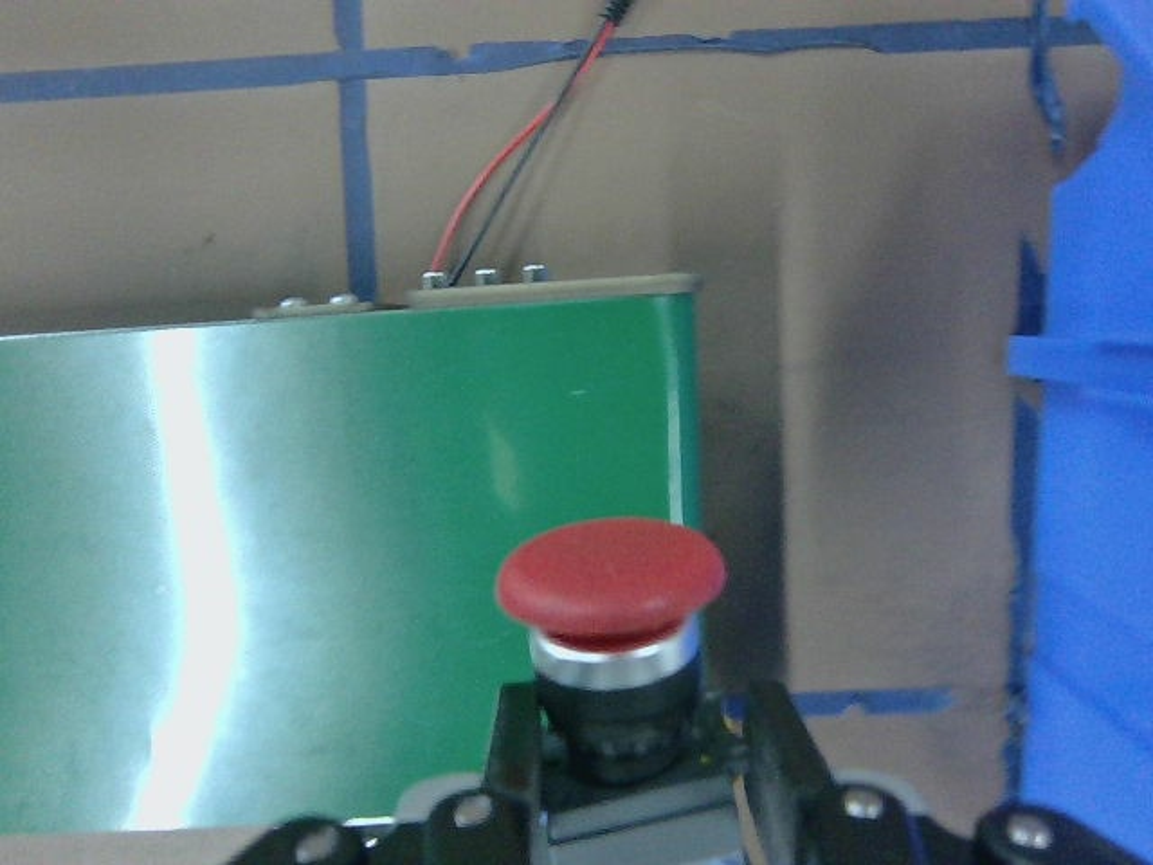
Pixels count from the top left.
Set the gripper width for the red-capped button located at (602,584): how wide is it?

41mm

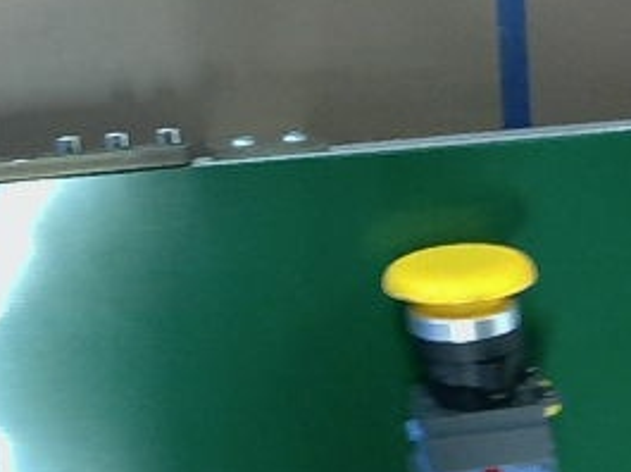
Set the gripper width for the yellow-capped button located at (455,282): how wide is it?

21mm

